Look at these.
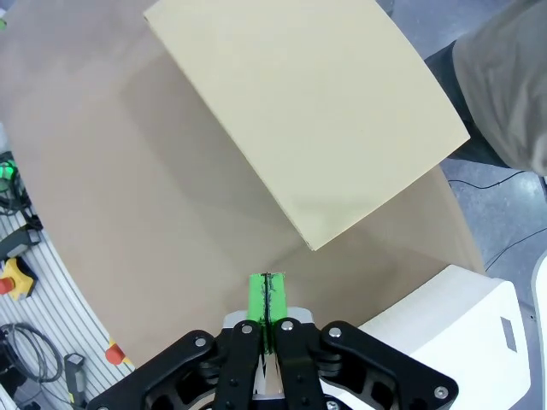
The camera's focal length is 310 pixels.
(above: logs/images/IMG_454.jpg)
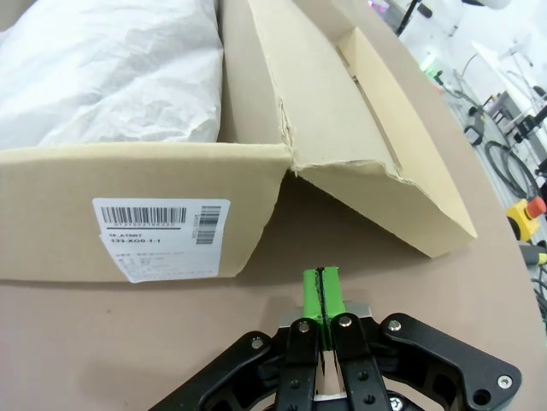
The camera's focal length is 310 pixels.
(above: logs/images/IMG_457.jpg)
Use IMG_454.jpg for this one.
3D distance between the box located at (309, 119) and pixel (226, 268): 24 cm
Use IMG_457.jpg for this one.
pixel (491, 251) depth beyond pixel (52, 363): 16 cm
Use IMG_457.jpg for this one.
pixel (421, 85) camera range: 44 cm
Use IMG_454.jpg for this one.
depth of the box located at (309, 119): 29 cm
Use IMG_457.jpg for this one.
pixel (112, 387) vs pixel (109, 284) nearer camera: pixel (112, 387)
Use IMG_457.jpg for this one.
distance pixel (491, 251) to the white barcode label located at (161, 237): 34 cm
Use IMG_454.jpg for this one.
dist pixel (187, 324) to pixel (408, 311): 33 cm
